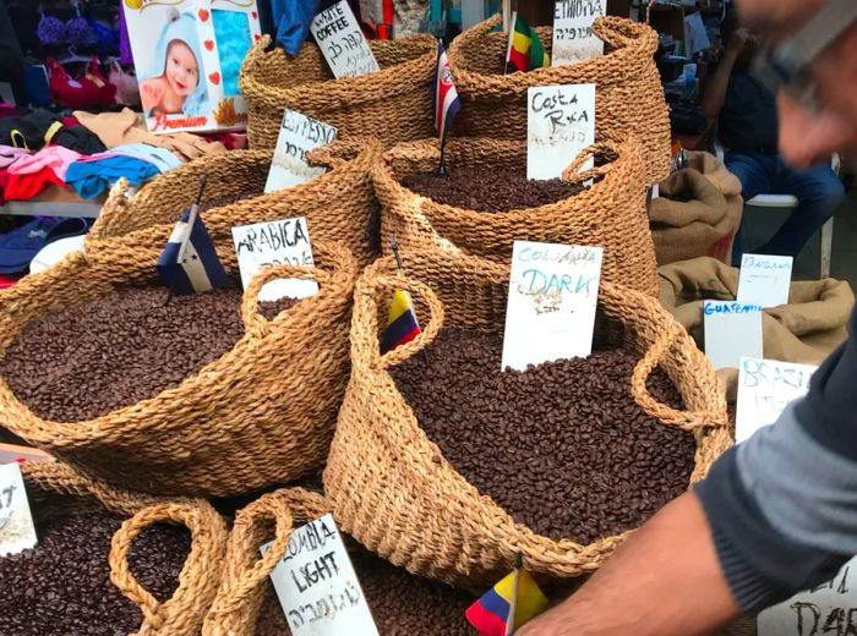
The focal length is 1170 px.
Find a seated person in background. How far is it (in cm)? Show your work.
Location: (762, 147)
Endpoints: (722, 25), (803, 245)
Apparent size = sqrt((803 - 722)**2 + (245 - 25)**2) = 234 px
Real size ~ 95.0 cm
Distance = focal length * real size / apparent size = 1170 * 95.0 / 234 = 475.0 cm
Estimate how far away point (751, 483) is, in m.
1.621
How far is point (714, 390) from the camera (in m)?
2.179
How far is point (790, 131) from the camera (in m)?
1.464
